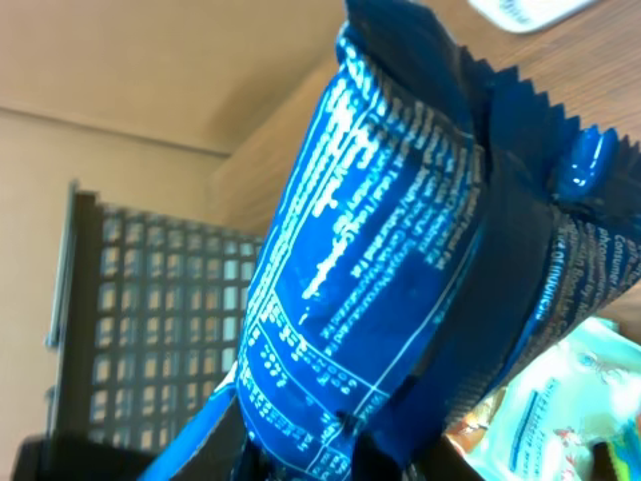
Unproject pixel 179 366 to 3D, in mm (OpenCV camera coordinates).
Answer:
(-155, 139, 479)

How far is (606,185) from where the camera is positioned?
0.070m

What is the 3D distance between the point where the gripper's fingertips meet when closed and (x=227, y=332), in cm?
44.2

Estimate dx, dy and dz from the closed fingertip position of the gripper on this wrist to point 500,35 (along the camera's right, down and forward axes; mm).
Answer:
(138, -193, 236)

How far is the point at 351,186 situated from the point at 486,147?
0.023 m

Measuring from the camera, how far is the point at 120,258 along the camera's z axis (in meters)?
0.459

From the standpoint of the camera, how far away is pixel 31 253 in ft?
2.775

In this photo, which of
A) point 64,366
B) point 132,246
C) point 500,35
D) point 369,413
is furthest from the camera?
point 132,246

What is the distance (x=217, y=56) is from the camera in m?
0.599

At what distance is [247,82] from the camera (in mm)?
660

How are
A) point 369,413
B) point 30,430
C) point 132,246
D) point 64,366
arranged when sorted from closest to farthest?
point 369,413 < point 64,366 < point 132,246 < point 30,430

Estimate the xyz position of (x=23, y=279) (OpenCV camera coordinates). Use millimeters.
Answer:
(-573, 76, 835)

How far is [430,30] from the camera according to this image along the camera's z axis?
6.5 cm

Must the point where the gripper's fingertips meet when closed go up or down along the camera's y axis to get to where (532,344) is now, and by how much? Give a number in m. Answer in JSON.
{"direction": "up", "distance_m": 0.018}

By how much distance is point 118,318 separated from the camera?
1.480 ft

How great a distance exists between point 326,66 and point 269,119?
183 mm

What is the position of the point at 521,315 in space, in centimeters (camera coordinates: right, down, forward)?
(3.0, 1.1, 6.4)

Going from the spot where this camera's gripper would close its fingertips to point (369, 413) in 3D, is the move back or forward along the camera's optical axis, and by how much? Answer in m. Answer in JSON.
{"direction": "back", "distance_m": 0.034}

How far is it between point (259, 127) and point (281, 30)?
234 millimetres

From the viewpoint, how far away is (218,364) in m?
0.504

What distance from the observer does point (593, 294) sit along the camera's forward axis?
0.069 m

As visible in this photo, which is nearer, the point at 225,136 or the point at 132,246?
the point at 132,246

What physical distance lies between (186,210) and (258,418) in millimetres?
993

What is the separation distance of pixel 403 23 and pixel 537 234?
0.036m

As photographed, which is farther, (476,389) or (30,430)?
(30,430)

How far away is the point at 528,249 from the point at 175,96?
29.59 inches
